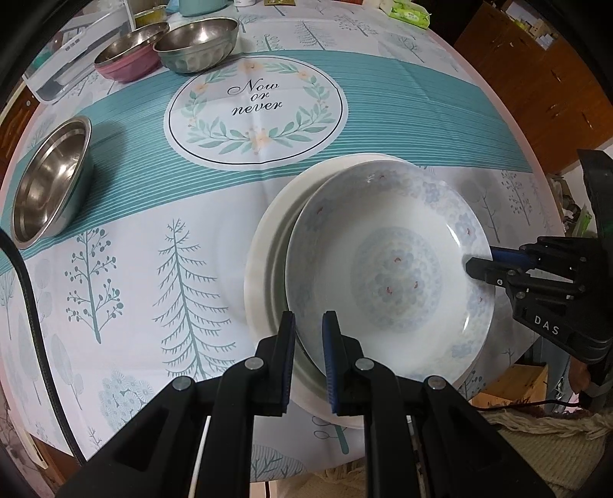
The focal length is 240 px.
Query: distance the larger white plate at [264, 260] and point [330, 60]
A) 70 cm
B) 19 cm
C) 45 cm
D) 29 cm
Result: D) 29 cm
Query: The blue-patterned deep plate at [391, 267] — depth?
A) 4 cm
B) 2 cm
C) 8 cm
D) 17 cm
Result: D) 17 cm
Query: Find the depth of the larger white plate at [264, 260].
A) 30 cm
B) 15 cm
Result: B) 15 cm
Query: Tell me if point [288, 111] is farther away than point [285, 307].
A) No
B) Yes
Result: B) Yes
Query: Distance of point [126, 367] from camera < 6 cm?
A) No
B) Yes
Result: A) No
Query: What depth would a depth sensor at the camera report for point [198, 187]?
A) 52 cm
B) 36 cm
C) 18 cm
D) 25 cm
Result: C) 18 cm
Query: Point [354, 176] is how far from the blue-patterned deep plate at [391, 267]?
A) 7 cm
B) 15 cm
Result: A) 7 cm
